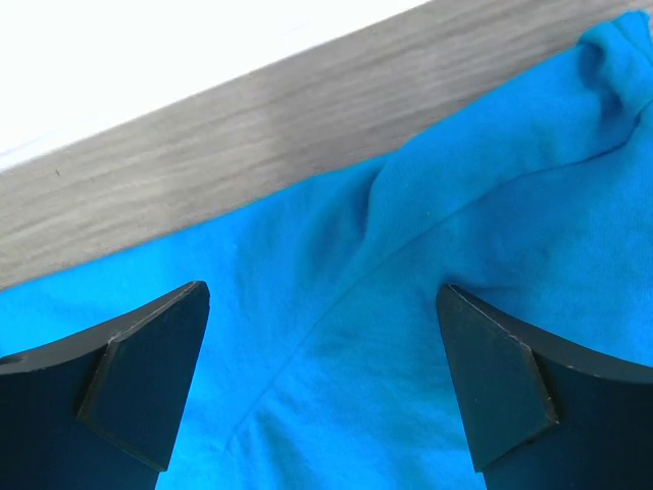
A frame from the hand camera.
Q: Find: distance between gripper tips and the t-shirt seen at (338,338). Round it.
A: From the fingertips, the distance to the t-shirt seen at (338,338) comes to 1 inch.
